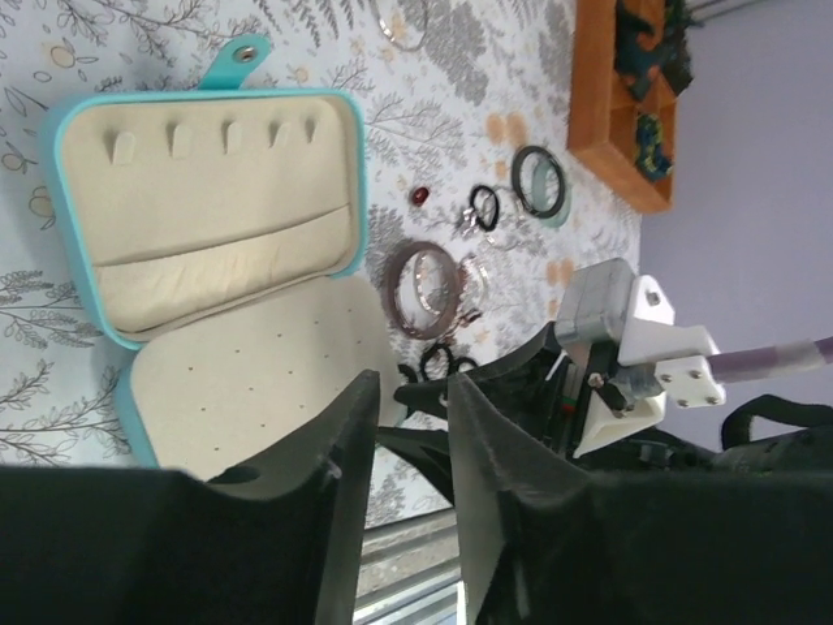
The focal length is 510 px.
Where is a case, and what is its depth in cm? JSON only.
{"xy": [210, 202], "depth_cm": 25.3}
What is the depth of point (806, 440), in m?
0.18
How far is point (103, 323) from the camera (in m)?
0.21
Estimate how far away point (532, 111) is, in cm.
54.1
